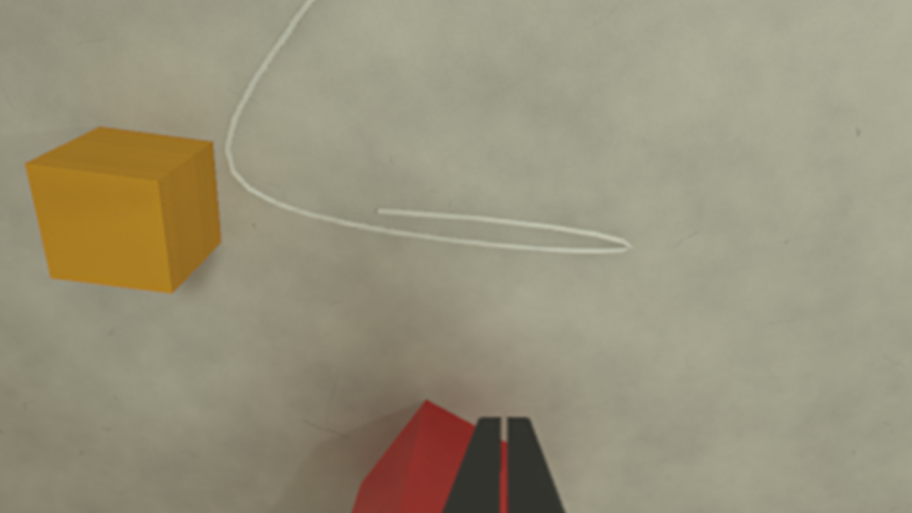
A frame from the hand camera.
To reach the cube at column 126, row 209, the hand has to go left.
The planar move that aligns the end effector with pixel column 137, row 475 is 23.2 cm left and 20.9 cm down.
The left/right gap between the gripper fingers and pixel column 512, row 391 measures 0.3 cm right.
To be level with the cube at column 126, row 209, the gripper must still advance 17.1 cm.
